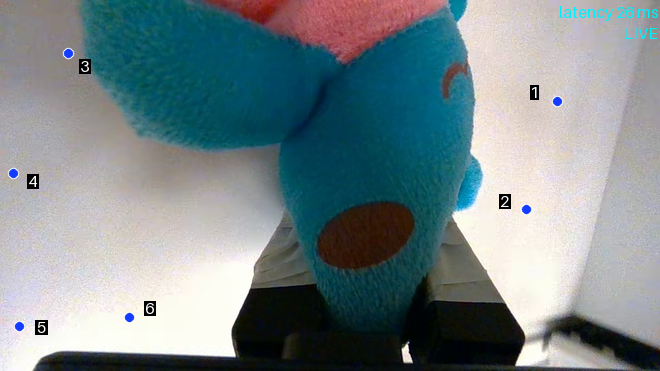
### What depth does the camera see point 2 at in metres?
It's 0.355 metres away.

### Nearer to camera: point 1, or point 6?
Point 6 is in front.

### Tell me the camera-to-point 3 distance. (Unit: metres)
It's about 0.128 metres away.

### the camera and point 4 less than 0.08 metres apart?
nope

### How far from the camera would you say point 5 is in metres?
The depth is 0.134 metres.

